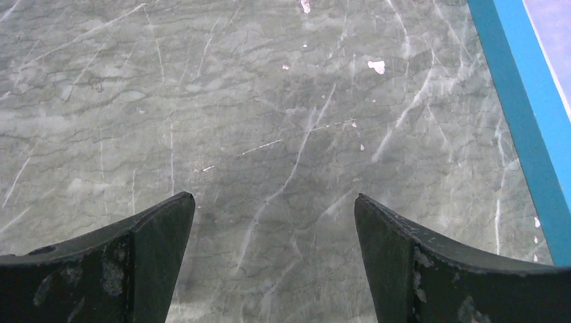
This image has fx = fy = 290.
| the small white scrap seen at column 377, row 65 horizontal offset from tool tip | 6.9 centimetres right |
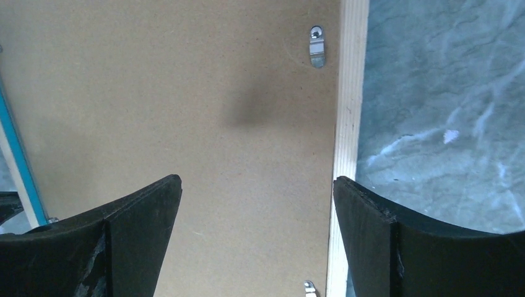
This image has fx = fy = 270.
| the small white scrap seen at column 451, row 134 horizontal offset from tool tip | 11.8 centimetres right |
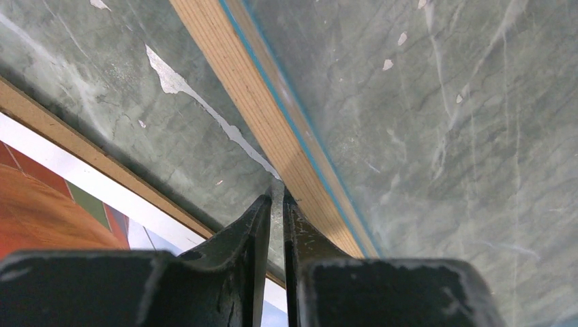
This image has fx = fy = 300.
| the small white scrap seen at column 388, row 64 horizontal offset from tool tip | 4.7 centimetres right |
